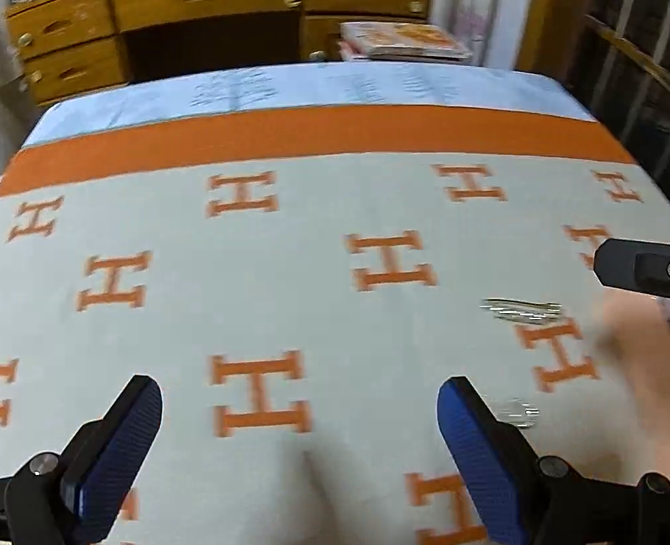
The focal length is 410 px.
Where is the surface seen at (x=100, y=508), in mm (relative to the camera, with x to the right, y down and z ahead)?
(-50, 52, 66)

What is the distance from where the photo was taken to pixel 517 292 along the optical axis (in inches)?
9.39

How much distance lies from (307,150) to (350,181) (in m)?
0.050

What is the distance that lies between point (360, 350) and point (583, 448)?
0.460 feet

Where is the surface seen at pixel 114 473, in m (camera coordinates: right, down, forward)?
(-0.051, 0.048, 0.077)

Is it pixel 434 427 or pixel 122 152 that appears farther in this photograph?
pixel 122 152

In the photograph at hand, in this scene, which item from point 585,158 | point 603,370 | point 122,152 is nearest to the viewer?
point 603,370

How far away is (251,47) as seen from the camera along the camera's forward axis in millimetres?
1001

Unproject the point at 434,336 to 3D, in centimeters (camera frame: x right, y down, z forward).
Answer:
(5.5, 3.5, 21.7)

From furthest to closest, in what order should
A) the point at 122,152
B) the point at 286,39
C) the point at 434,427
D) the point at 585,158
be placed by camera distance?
the point at 286,39 > the point at 585,158 > the point at 122,152 > the point at 434,427

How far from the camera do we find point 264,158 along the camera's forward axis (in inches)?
12.03

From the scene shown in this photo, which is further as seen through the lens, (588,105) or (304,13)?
(304,13)

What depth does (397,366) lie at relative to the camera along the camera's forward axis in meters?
0.206

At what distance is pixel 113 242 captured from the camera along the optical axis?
24.7 cm

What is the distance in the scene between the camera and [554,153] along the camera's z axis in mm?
340

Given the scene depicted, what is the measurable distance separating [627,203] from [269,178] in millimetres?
326

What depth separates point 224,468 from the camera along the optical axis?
168mm

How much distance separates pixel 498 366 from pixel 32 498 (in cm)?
21.4

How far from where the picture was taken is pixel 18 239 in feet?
0.801

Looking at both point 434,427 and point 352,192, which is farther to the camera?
point 352,192

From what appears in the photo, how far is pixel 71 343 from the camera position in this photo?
199mm

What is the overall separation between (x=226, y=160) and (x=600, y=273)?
0.267 m

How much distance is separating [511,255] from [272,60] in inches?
40.48
